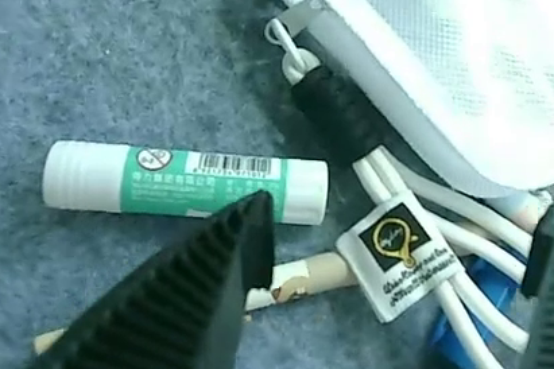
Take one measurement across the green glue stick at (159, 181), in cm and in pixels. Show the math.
Actual span ≈ 8.0 cm
Edges: (44, 173), (326, 194)
Apparent span = sqrt((326 - 44)^2 + (194 - 173)^2) = 283 px
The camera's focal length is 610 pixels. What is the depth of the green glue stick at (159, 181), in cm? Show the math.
Depth = focal length * actual span / apparent span = 610 * 8.0 / 283 = 17.2 cm
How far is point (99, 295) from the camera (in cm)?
17.7
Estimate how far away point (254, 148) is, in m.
0.198
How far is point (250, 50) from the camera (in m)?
0.209
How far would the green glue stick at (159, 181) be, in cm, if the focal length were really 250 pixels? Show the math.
Depth = focal length * actual span / apparent span = 250 * 8.0 / 283 = 7.1 cm
